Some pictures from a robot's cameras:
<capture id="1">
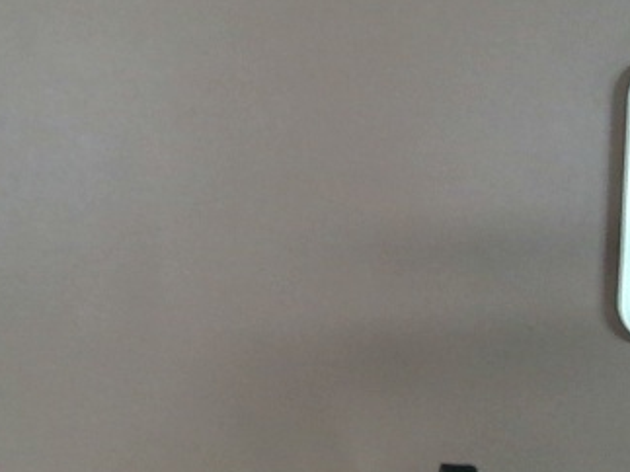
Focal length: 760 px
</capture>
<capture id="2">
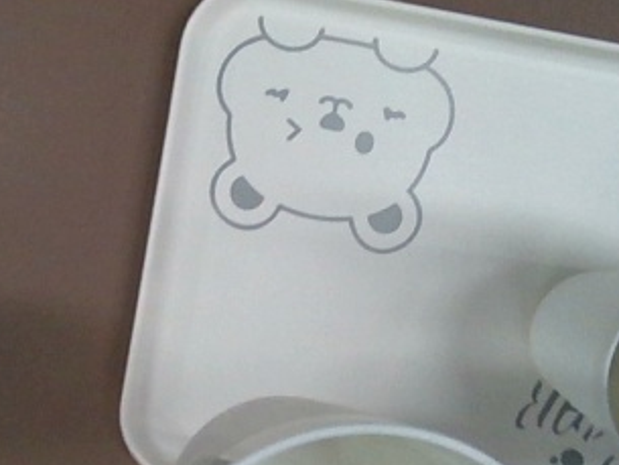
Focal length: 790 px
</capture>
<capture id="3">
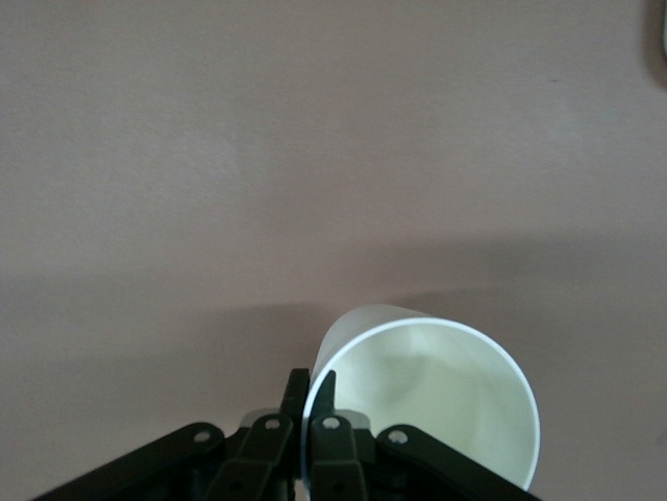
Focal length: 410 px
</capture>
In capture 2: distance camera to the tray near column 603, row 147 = 36.8 cm.
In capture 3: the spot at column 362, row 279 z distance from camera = 26.4 cm.
